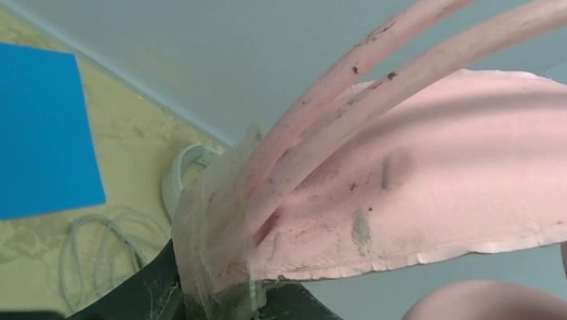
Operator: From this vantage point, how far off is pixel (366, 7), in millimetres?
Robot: Close to 685 mm.
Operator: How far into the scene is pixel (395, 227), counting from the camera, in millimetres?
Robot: Pixel (395, 227) sits about 80 mm away.
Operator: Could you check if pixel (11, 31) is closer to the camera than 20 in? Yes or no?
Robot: No.
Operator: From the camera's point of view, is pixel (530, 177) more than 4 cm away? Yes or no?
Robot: Yes.
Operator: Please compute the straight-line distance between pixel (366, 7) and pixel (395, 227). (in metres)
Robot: About 0.657 m apart.
